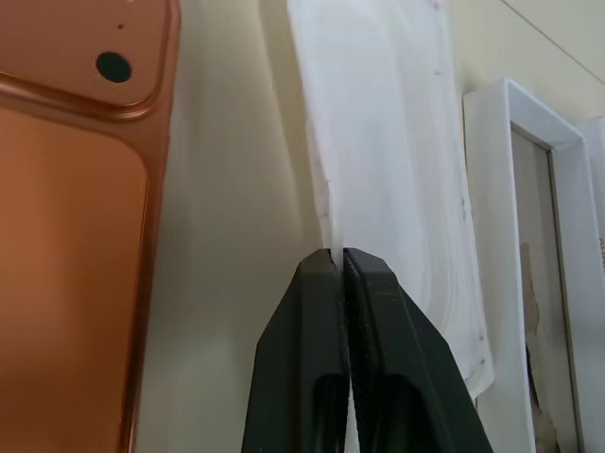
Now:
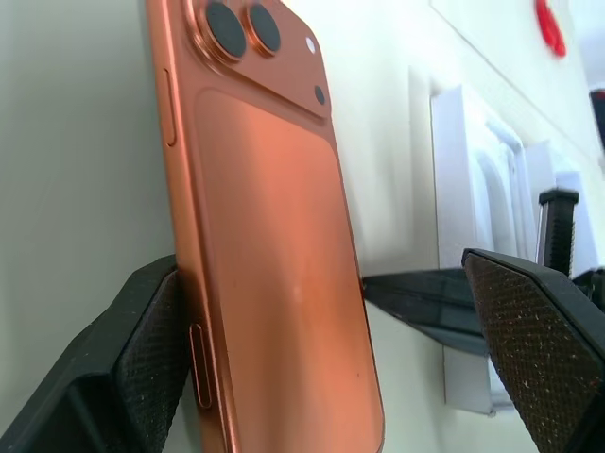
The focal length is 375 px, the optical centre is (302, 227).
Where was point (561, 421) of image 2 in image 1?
on the gripper
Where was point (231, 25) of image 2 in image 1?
out of view
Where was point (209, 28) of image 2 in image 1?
out of view
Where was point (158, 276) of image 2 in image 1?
on the gripper
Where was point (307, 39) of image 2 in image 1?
out of view
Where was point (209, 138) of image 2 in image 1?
out of view
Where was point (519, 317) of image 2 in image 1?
on the gripper
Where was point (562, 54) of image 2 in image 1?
out of view
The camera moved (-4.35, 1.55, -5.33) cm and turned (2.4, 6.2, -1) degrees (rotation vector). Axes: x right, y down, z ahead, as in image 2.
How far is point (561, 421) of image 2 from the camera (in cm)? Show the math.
Same point in image 1: it moves with the camera, so can't triangulate
Depth ~ 6.3 cm
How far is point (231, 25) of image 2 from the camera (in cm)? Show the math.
Same point in image 1: out of view, so can't triangulate
Depth ~ 9.5 cm
